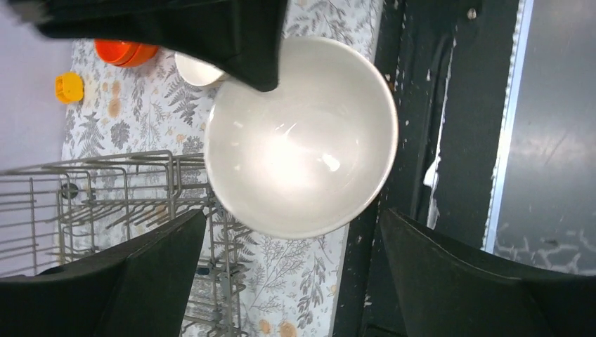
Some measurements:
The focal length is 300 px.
**My fingers vs the white bowl located at column 301, row 140: how far apart, left to right (centimeters)?**
From here, 0.3 centimeters right.

